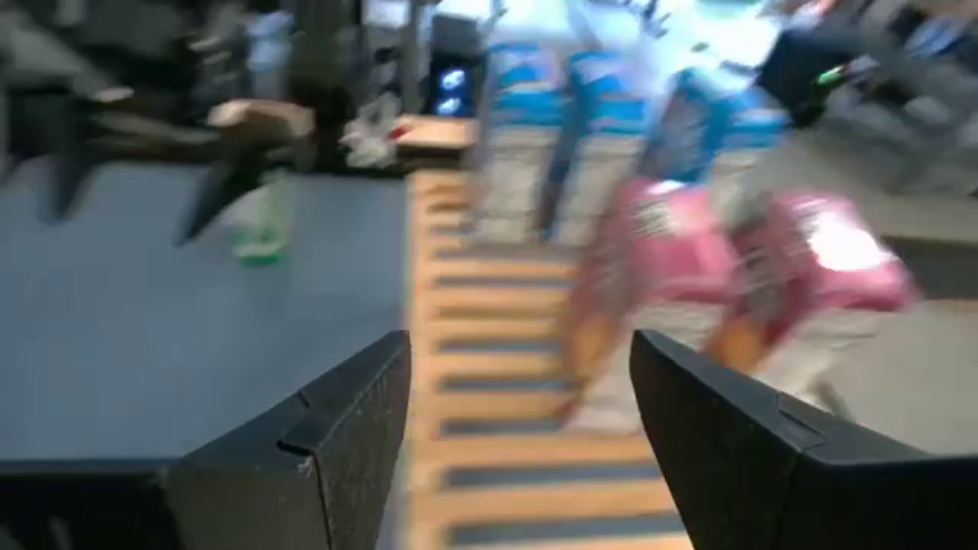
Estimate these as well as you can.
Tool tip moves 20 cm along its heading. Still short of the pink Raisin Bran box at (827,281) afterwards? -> No
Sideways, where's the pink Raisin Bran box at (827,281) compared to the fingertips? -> That's 12.9 cm to the right.
